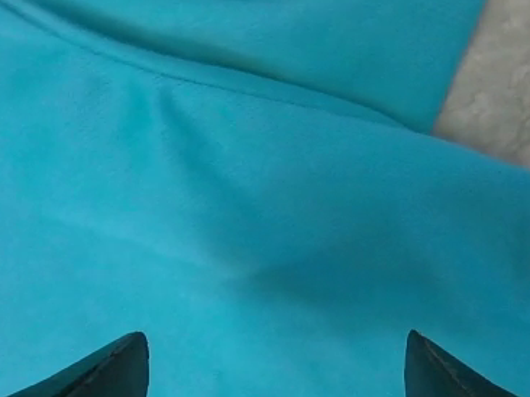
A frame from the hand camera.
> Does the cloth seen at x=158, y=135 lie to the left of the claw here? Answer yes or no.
Yes
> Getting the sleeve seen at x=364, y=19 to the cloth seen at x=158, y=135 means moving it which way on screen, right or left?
left
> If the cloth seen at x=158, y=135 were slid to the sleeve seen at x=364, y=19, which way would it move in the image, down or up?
up
